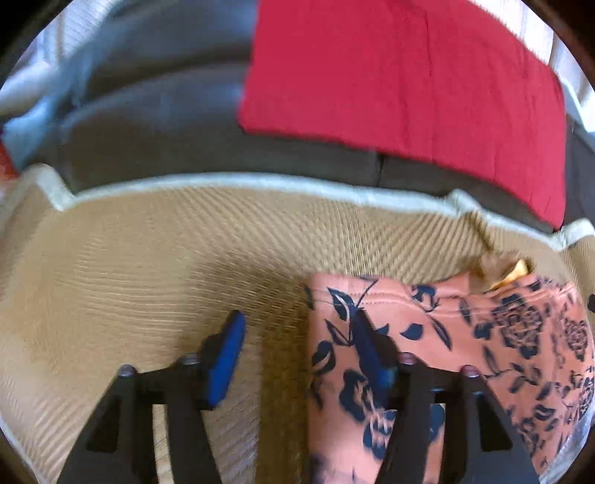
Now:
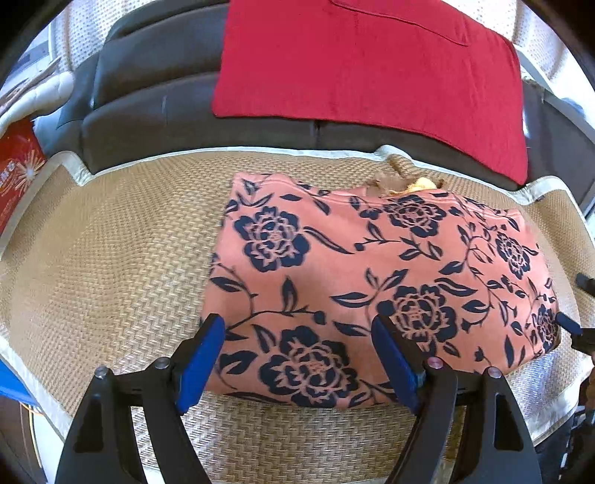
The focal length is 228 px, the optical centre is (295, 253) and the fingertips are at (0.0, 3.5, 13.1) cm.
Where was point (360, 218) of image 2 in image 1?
[475, 341]
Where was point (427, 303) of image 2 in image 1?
[523, 436]
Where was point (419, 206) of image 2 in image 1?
[523, 313]
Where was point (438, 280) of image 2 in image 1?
[534, 409]
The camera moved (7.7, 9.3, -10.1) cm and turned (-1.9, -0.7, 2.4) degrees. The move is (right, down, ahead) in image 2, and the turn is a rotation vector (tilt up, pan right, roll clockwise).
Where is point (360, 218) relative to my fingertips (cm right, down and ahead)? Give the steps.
Match in image 1: (475, 341)
Lens distortion: too large to triangulate
Estimated depth ≈ 22.6 cm
Right of the camera ≈ 6.6 cm
Down from the camera ≈ -3.6 cm
From the fingertips = (right, down, depth) - fingertips = (6.6, -3.6, 22.6) - (0.0, 3.5, 13.1) = (6.6, -7.1, 9.5) cm
Between the fingers? no
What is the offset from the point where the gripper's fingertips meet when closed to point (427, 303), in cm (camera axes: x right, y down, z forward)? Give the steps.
Match in image 1: (523, 436)
Lens distortion: too large to triangulate
Estimated depth ≈ 15.9 cm
Right of the camera ≈ 10.6 cm
Down from the camera ≈ 4.1 cm
From the fingertips = (right, down, depth) - fingertips = (10.6, 4.1, 15.9) - (0.0, 3.5, 13.1) = (10.6, 0.6, 2.8) cm
Between the fingers? no
